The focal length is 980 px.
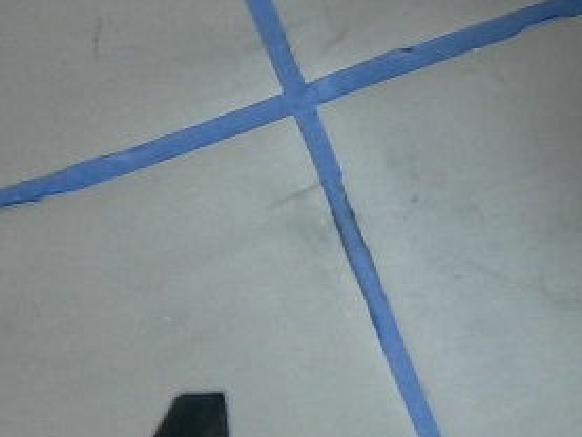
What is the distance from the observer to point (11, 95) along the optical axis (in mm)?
432

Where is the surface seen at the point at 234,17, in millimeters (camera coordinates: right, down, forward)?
(-23, -82, 409)

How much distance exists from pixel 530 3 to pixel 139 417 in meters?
0.25

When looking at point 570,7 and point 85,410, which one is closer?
point 570,7

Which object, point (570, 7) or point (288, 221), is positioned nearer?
point (570, 7)

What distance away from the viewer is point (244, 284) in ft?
1.45

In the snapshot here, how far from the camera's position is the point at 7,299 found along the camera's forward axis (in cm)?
46.0

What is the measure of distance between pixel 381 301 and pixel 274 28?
0.417 ft

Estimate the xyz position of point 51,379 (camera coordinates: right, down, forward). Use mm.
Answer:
(-105, 71, 469)

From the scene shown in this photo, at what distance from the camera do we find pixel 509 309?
0.43 meters

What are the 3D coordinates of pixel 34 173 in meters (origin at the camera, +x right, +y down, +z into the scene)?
(-0.107, -0.020, 0.441)

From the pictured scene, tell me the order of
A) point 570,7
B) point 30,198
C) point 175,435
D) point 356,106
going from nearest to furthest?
1. point 175,435
2. point 570,7
3. point 356,106
4. point 30,198

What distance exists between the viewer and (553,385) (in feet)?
1.43

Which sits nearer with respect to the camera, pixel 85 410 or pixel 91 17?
pixel 91 17

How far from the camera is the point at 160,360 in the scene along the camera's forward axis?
0.46 m

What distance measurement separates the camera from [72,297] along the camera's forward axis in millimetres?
456

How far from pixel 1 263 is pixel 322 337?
0.469 ft

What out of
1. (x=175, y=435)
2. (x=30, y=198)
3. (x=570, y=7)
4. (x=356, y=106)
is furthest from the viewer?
(x=30, y=198)

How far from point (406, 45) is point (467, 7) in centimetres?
3.0

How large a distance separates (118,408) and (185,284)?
6.9cm

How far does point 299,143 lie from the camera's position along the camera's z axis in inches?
16.54

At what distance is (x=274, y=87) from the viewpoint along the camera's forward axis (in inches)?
16.32

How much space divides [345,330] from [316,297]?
0.066 feet
